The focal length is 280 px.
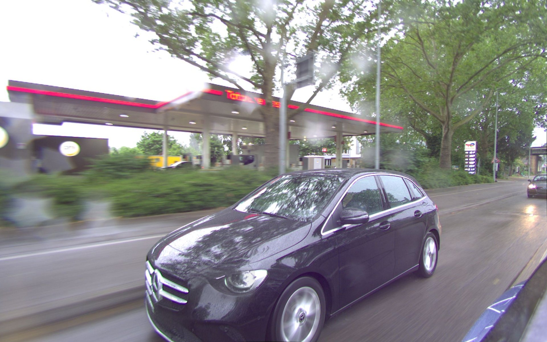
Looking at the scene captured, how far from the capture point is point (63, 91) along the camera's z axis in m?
16.7

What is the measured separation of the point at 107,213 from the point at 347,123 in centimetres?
2249

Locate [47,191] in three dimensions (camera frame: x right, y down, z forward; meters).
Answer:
(-4.87, 0.50, 6.19)

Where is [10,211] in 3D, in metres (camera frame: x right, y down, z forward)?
(-5.38, 0.87, 5.86)

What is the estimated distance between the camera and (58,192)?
637 centimetres

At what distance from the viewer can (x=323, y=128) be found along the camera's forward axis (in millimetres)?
28729

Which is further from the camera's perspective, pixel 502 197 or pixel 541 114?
pixel 541 114

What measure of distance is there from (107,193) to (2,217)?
2.16 meters

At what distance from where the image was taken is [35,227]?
582cm

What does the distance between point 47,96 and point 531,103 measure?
49.6 meters

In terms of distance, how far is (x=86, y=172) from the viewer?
9.09 m

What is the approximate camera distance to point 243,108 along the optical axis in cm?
1913

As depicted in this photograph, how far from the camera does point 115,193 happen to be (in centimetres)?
758

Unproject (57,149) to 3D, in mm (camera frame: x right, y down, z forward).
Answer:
(-18883, -1573, 25219)

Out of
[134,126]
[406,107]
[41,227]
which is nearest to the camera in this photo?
[41,227]

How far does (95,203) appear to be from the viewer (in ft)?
25.8

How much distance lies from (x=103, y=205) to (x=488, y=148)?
2207 inches

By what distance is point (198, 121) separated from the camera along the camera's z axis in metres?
25.4

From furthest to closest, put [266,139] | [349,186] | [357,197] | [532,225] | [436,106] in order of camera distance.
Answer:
[436,106], [266,139], [532,225], [357,197], [349,186]

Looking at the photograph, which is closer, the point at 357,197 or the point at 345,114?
the point at 357,197

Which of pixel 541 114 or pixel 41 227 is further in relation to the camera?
pixel 541 114

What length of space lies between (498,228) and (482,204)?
6578mm

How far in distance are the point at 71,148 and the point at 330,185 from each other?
28.7 metres
